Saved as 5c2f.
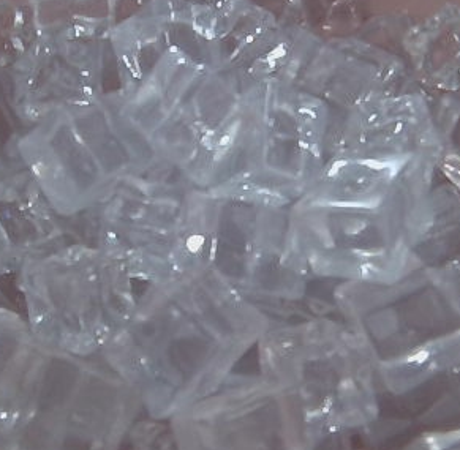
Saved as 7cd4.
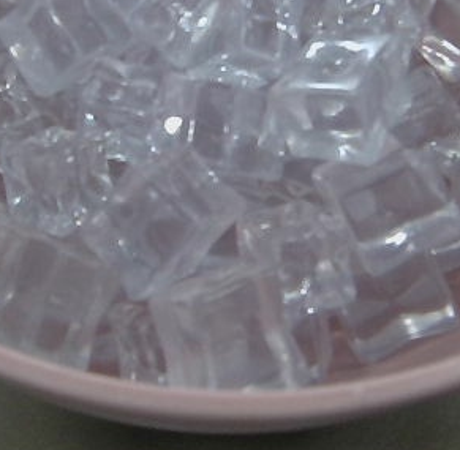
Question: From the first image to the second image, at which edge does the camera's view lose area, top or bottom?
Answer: Top

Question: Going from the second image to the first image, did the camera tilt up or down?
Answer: Up

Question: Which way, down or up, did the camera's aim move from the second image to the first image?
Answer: Up

